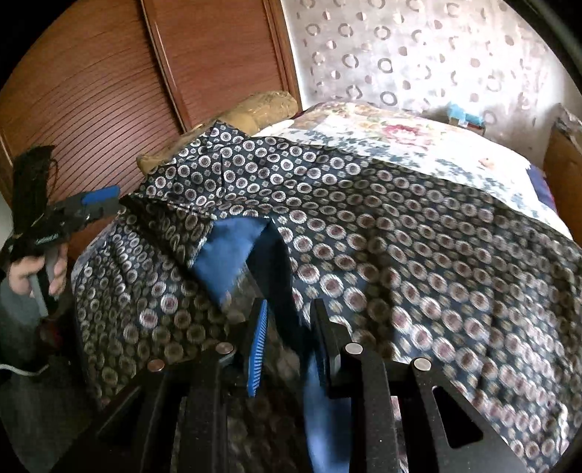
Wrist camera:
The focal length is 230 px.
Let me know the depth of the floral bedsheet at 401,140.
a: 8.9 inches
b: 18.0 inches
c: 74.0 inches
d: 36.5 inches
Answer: d
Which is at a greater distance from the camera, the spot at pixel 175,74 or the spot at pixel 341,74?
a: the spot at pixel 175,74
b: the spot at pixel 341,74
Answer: b
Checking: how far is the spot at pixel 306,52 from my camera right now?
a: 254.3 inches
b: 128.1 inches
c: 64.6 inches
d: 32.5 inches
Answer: c
